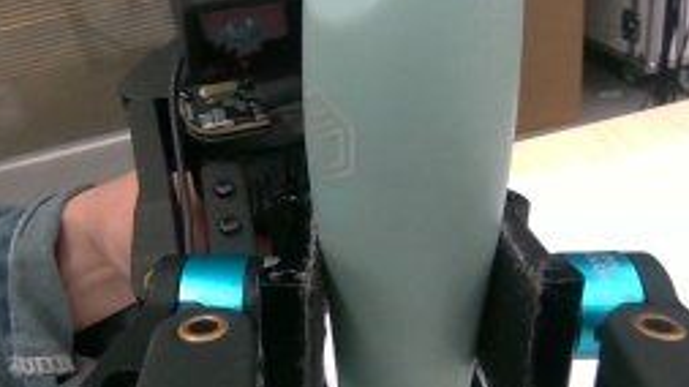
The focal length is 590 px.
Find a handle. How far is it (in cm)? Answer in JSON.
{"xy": [407, 156], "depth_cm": 7.1}
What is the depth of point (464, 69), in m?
0.066
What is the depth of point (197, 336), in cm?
6.6
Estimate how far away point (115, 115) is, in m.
2.603
